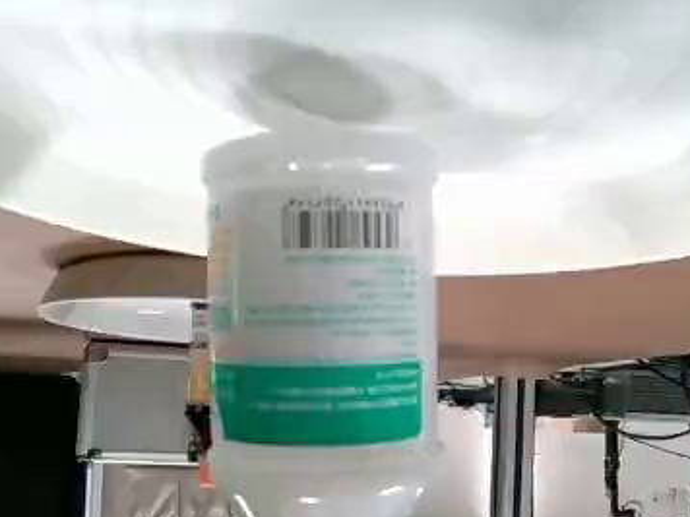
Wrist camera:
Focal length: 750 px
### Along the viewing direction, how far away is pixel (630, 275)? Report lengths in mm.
It's about 314 mm away.

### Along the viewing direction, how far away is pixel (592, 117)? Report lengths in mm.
It's about 152 mm away.

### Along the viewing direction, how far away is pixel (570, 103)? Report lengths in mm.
It's about 148 mm away.

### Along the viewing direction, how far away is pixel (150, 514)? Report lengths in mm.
It's about 914 mm away.

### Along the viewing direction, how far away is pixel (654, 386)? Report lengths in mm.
It's about 840 mm away.

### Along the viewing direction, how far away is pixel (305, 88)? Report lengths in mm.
It's about 150 mm away.

